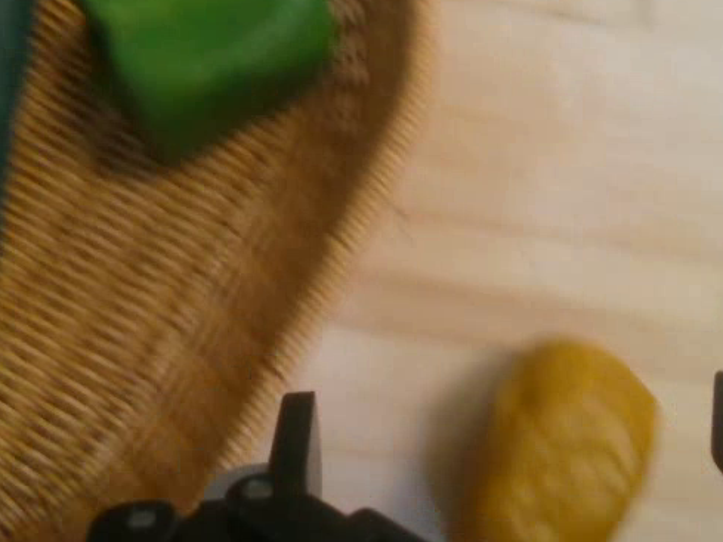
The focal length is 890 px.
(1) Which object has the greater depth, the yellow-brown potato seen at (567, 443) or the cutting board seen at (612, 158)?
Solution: the cutting board
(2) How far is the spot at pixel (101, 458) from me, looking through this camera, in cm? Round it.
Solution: 32 centimeters
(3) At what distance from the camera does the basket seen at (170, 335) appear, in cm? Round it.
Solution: 33 centimeters
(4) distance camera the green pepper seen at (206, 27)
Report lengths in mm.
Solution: 285 millimeters
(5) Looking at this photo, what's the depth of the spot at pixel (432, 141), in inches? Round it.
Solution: 14 inches
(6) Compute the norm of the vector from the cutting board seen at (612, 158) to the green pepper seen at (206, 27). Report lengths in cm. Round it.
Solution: 17 centimeters
